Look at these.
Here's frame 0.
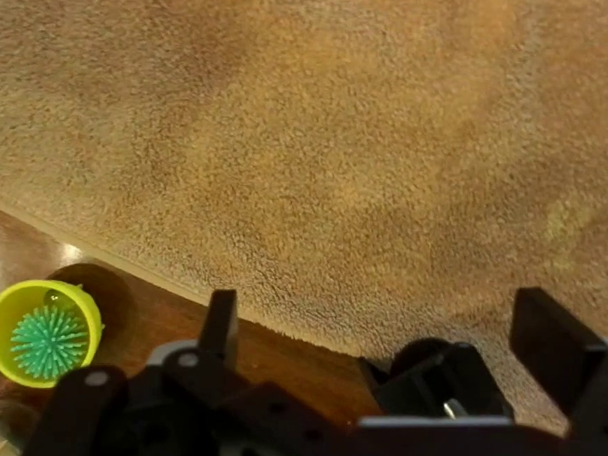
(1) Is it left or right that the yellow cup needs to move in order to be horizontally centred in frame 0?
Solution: Right
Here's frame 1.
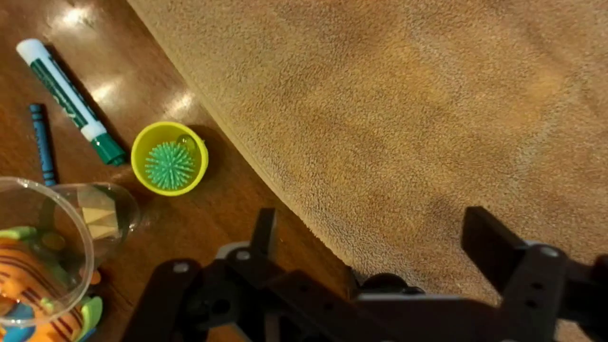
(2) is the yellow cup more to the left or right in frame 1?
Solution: Left
